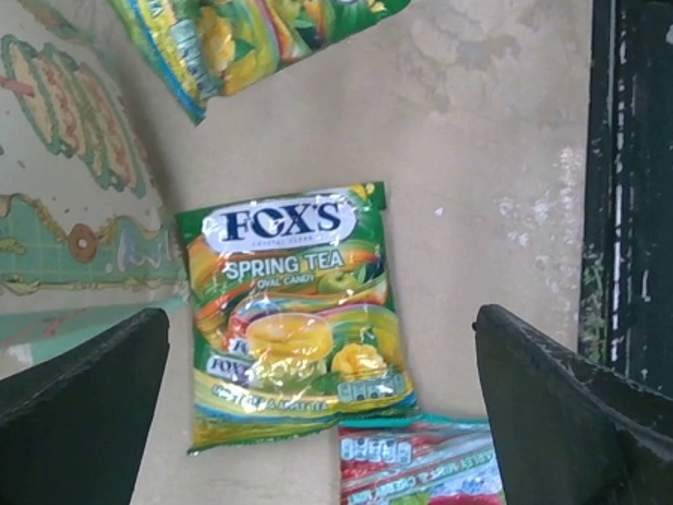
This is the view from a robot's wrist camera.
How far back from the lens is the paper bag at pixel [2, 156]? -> The camera is 9.7 inches from the paper bag at pixel [2, 156].
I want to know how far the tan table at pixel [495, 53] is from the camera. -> 16.9 inches from the camera.
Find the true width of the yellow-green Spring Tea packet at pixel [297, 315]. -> Probably around 4.8 inches.
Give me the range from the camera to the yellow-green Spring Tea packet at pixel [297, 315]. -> Its depth is about 13.9 inches.
